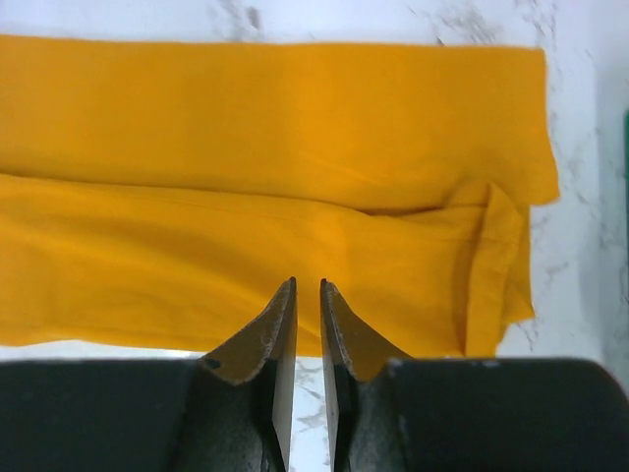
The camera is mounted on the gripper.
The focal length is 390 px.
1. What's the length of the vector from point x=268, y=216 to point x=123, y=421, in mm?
219
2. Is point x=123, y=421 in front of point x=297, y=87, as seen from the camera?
Yes
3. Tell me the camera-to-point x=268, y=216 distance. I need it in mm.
248
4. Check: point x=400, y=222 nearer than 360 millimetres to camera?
Yes
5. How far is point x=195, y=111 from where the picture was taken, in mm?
249
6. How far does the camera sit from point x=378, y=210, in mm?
253
